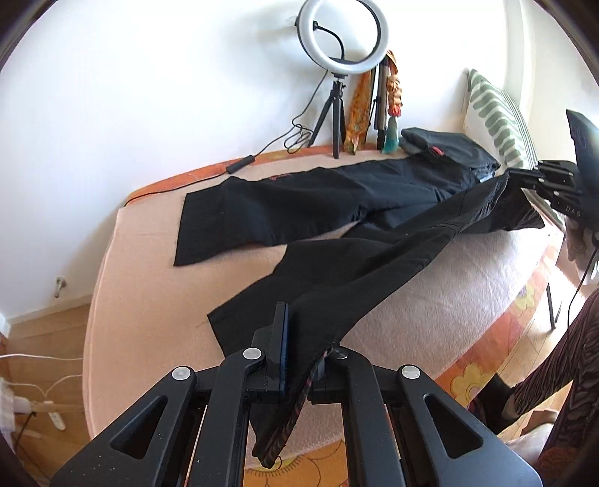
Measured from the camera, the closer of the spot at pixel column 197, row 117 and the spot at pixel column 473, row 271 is the spot at pixel column 473, row 271.
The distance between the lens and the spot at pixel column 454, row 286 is 24.1 centimetres.
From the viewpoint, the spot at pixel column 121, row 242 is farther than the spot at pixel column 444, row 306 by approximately 9.7 centimetres.
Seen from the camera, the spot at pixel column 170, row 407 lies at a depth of 4.6 centimetres.
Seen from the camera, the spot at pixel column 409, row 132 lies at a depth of 55.6 centimetres.
